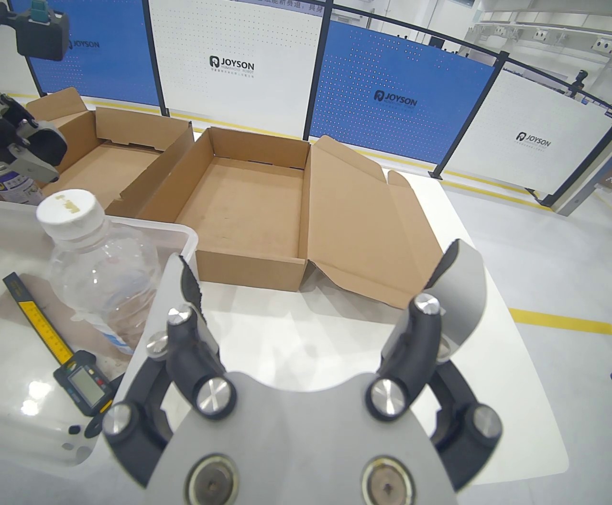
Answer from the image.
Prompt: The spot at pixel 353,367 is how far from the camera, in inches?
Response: 10.3

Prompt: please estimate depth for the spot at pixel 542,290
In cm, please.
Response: 148.6

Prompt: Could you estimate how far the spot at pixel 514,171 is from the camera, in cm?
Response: 234.3

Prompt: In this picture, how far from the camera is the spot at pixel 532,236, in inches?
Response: 76.1

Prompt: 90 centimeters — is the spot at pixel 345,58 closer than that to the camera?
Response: Nope

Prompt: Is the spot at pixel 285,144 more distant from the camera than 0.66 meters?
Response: Nope

